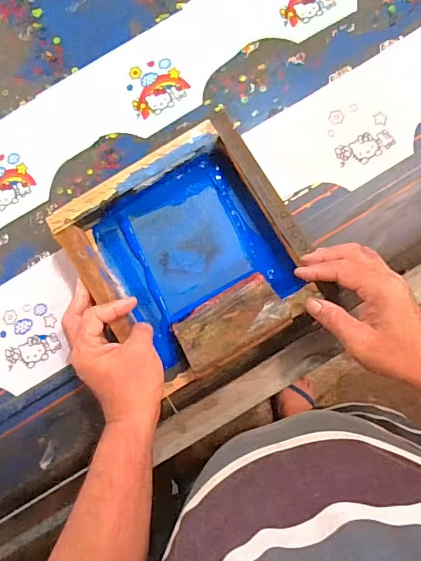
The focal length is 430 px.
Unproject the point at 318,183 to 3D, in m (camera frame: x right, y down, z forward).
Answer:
(0.134, -0.120, 0.543)

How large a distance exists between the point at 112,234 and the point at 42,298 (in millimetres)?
122

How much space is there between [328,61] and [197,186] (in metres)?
0.239

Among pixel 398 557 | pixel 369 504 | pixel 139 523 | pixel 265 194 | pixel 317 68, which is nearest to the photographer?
pixel 398 557

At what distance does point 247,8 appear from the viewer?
0.589m

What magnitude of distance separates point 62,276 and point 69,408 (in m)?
0.164

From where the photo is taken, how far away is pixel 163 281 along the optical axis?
0.536 metres

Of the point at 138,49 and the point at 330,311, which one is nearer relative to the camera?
the point at 330,311

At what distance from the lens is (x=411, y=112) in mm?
542

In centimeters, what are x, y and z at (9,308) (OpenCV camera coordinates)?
(-25.7, 3.5, 55.6)

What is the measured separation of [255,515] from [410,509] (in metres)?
0.110

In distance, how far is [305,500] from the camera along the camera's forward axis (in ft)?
1.039

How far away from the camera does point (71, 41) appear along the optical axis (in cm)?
60.7

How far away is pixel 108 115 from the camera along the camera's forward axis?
582 mm

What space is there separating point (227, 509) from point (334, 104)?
1.570 feet

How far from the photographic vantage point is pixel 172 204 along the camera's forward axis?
0.545 metres

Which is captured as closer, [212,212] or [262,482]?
[262,482]

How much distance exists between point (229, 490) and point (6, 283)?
37.8 cm

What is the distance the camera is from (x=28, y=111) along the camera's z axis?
0.599 meters

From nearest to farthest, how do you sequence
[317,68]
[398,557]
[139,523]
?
[398,557] < [139,523] < [317,68]

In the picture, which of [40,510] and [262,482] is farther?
[40,510]

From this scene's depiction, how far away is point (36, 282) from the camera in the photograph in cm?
55.5

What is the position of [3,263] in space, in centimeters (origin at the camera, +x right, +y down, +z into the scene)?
(-27.0, -2.2, 56.7)
